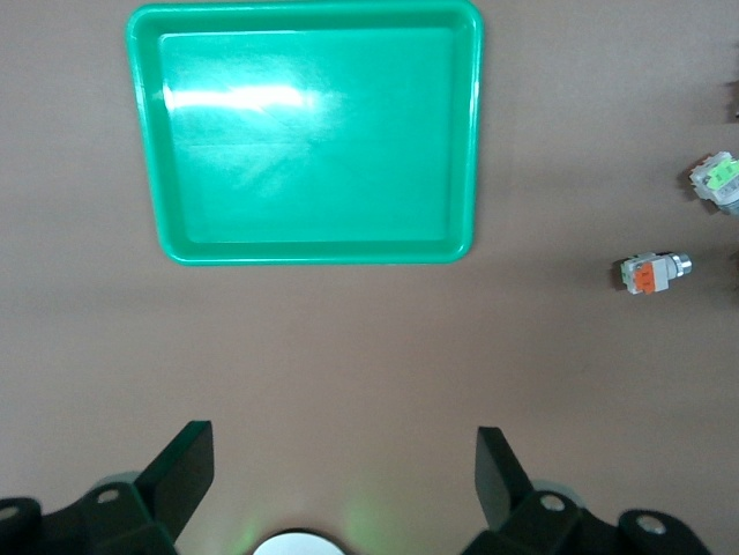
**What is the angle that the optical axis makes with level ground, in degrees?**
72

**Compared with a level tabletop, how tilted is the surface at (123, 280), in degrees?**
0

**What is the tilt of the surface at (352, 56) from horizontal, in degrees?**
1

